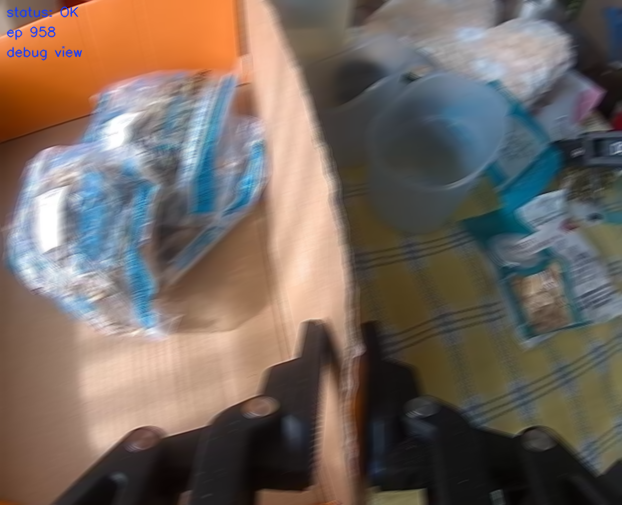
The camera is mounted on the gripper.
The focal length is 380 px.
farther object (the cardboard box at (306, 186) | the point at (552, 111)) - the point at (552, 111)
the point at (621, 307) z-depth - 0.169 meters
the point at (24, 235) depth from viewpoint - 0.149 meters
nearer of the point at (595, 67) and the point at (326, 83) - the point at (326, 83)
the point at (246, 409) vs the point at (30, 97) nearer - the point at (246, 409)
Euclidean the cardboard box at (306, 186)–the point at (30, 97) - 0.260 meters
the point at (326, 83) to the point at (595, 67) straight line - 0.478 meters
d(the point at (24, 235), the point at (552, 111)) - 0.356 meters
